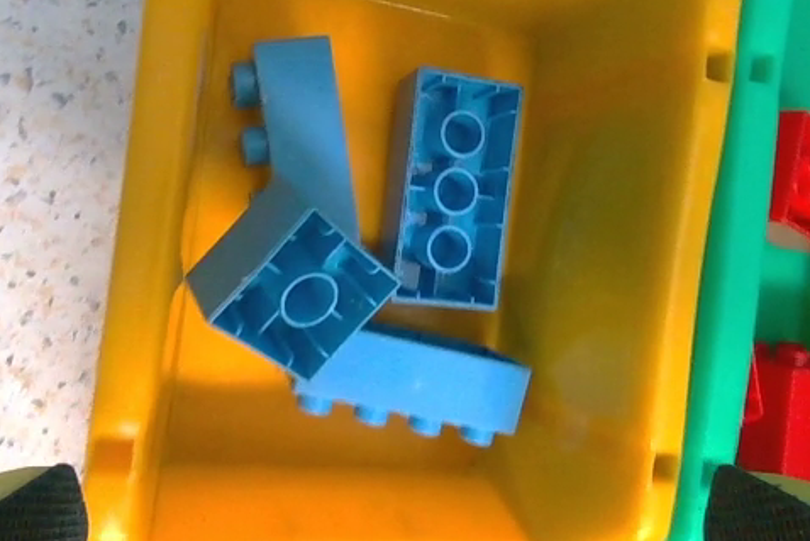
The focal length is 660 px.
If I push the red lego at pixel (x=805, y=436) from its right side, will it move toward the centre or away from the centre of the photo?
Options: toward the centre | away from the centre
toward the centre
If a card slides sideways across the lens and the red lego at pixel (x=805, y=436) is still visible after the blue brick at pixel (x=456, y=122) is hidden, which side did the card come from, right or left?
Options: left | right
left
